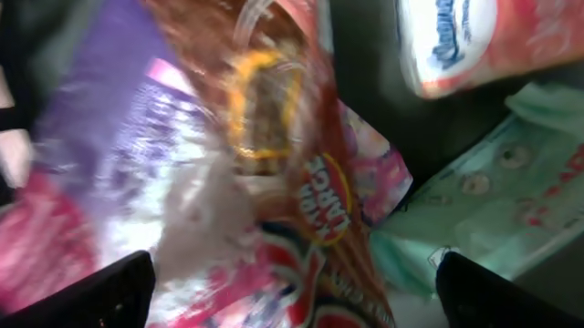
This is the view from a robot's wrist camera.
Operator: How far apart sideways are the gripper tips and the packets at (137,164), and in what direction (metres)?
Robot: left: 0.05 metres
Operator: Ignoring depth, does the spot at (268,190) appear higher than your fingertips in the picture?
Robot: yes
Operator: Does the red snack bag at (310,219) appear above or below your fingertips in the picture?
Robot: above
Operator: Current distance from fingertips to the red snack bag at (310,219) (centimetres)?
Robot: 2 centimetres
